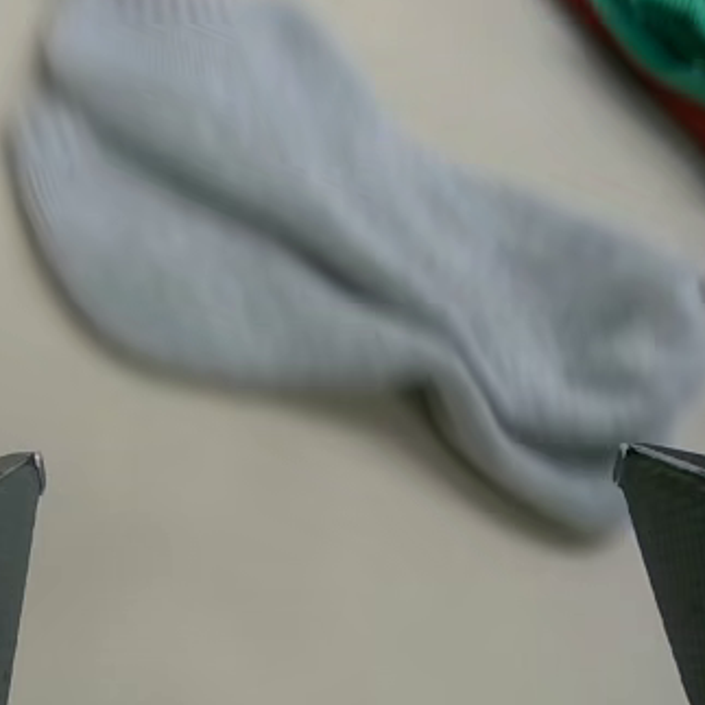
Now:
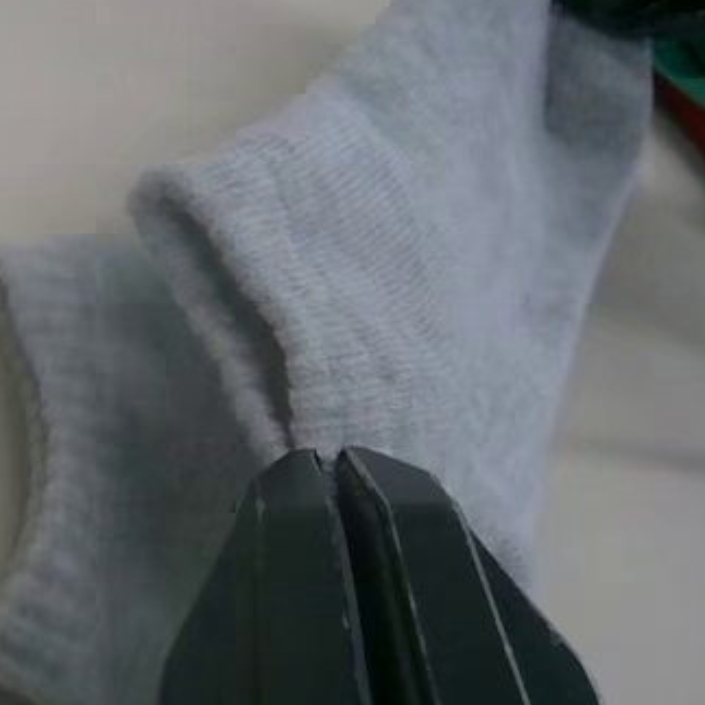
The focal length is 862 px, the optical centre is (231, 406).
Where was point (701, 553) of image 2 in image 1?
out of view
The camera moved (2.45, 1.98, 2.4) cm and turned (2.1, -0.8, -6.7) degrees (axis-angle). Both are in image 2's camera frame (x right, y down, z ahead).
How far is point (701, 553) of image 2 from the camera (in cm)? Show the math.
Match in image 1: out of view, so can't triangulate
Estimated depth ≈ 19.6 cm
